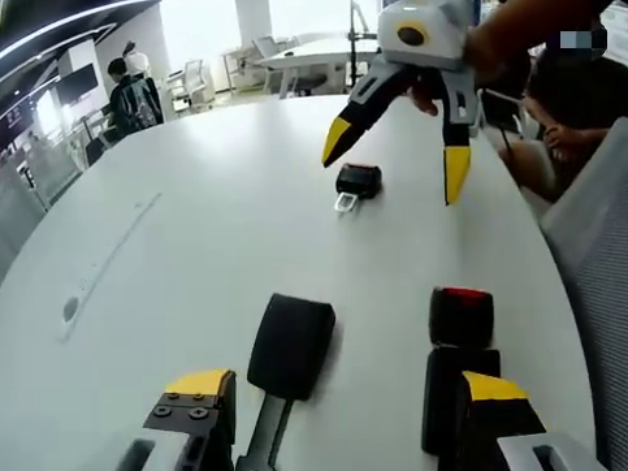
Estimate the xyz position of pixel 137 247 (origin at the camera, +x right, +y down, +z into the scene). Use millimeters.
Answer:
(-253, 16, 333)

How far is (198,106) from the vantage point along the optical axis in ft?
11.22

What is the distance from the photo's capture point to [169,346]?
22.0cm

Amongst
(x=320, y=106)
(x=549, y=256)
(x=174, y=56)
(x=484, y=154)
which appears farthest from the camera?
(x=174, y=56)

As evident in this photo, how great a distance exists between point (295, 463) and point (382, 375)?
0.09m

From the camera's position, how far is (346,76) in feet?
8.13

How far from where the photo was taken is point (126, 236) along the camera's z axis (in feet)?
1.18

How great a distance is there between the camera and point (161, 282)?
279mm

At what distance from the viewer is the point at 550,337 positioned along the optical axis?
16.2cm

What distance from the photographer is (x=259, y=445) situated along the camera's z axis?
0.15m

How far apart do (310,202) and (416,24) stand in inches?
9.21

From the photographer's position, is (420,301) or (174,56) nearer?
(420,301)

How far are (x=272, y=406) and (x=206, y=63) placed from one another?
4624mm

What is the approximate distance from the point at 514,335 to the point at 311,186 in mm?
293

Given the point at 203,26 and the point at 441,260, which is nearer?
the point at 441,260

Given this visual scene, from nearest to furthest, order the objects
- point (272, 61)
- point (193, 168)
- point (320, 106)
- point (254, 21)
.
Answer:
point (193, 168), point (320, 106), point (272, 61), point (254, 21)

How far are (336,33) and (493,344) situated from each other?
13.327 feet

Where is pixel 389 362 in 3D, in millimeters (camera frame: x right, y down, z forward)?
(55, 96, 185)

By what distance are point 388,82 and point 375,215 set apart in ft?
0.48

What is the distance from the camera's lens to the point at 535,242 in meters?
0.24

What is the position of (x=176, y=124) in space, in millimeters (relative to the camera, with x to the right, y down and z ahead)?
(-451, -355, 756)

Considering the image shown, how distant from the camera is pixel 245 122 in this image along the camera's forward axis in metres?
0.61
